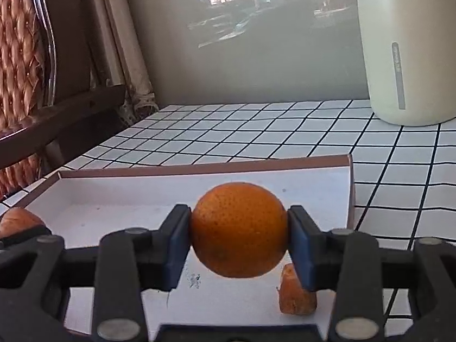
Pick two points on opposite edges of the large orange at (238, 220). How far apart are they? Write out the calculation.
Physical span ≈ 3.1 cm
Opposite edges: (238, 182), (238, 277)
Span in the image = 277 - 182 = 95 px
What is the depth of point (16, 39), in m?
0.75
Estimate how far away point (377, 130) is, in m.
0.48
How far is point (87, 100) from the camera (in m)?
0.72
